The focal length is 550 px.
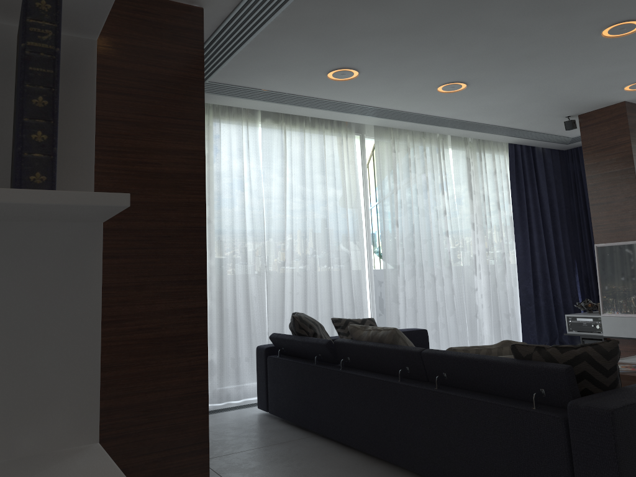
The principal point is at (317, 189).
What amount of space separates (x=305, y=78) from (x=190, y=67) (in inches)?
56.3

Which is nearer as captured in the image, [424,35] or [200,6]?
[200,6]

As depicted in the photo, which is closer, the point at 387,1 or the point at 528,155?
the point at 387,1

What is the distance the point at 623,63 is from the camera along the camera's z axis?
171 inches

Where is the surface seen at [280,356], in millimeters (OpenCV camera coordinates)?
(-273, 1216, 3990)

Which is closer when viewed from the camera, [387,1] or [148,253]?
[148,253]

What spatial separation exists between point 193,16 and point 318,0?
2.36 ft

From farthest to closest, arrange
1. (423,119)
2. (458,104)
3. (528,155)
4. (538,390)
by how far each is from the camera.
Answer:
(528,155), (423,119), (458,104), (538,390)

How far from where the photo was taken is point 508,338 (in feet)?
20.7

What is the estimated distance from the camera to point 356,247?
5.48 meters

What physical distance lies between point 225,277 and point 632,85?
396cm

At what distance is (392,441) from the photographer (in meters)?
2.82

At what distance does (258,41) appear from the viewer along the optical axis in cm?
362

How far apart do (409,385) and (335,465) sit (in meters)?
0.64

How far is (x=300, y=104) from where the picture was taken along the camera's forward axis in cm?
494

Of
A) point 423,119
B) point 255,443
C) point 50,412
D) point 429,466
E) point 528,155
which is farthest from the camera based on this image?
point 528,155

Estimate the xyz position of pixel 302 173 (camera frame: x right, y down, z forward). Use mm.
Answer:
(-152, -153, 5281)

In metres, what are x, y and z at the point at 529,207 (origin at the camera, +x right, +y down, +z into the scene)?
(2.65, 0.22, 6.87)

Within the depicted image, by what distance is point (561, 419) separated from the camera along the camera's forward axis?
6.63 feet

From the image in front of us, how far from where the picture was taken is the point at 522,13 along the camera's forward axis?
3406 mm

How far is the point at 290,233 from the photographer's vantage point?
514cm

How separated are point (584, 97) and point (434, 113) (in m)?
1.38

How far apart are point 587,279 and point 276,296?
14.4 feet
